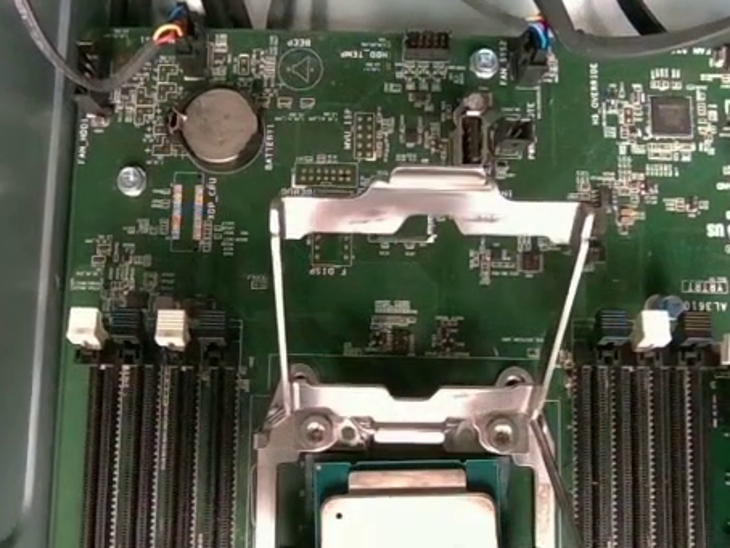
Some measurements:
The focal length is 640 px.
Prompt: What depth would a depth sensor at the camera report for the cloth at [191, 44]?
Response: I can't spot any cloth.

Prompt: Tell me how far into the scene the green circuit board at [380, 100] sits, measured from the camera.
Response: approx. 17.6 cm

